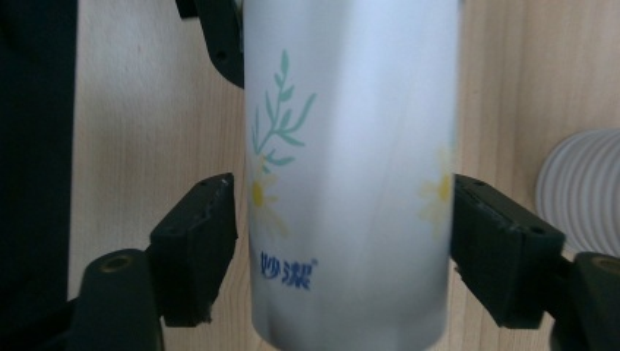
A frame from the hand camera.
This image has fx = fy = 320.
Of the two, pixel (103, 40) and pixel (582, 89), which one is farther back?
pixel (582, 89)
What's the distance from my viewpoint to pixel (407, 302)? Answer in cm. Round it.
7 cm
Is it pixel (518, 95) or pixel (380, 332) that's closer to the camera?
pixel (380, 332)
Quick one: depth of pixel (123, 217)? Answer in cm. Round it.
16 cm
